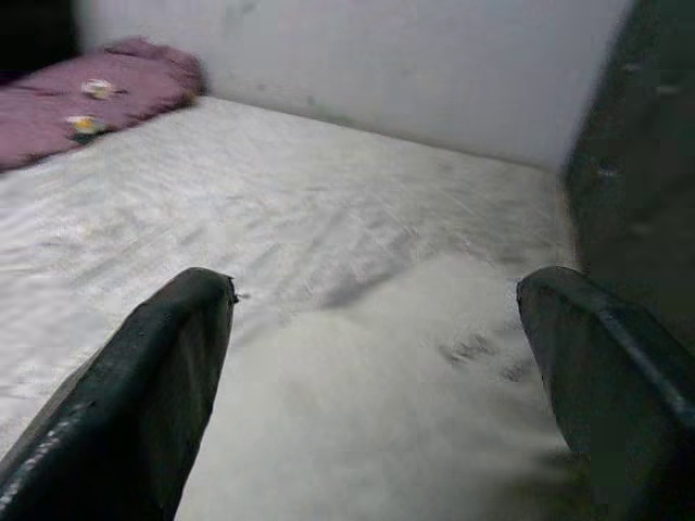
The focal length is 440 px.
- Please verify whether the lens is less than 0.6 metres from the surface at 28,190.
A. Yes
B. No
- B. No
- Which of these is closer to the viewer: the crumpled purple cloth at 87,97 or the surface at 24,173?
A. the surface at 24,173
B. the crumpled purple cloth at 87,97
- A. the surface at 24,173
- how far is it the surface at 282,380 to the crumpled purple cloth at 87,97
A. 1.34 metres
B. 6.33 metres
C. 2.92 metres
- A. 1.34 metres
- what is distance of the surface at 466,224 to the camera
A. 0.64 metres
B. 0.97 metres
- B. 0.97 metres
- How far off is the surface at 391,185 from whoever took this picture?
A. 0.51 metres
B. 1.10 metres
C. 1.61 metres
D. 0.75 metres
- B. 1.10 metres
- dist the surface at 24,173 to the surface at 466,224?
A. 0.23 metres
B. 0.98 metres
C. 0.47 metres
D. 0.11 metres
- B. 0.98 metres
